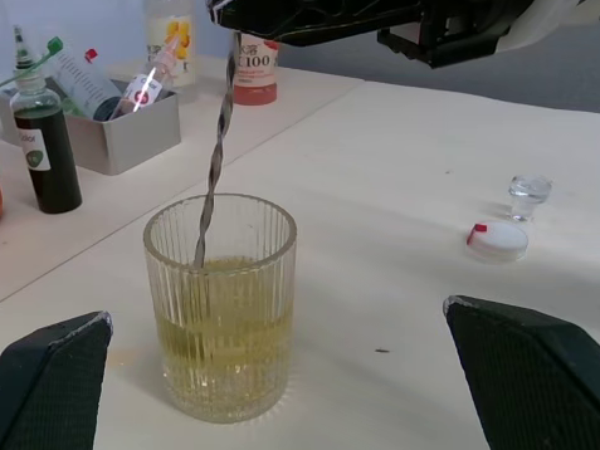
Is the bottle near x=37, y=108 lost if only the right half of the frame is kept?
Yes

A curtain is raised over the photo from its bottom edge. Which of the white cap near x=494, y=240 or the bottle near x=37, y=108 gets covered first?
The white cap

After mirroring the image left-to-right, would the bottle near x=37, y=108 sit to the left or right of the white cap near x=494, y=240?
Right

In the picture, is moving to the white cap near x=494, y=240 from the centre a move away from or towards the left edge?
Away from

